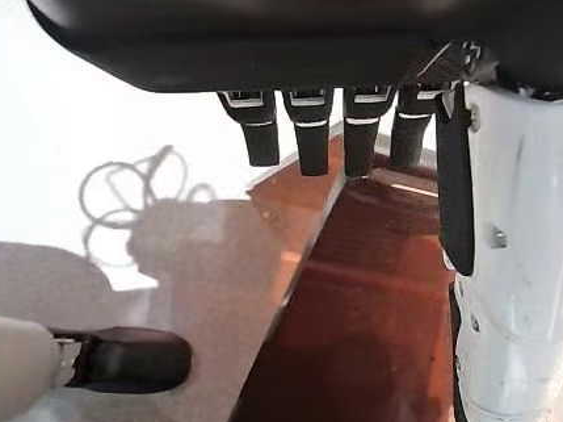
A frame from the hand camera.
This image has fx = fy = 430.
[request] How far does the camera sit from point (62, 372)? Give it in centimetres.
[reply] 41.4cm
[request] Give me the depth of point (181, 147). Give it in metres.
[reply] 0.561m
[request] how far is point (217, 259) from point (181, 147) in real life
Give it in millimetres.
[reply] 150mm
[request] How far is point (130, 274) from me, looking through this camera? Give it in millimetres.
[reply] 518mm
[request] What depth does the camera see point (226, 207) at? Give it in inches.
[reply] 21.9in
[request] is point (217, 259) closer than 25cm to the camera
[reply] No
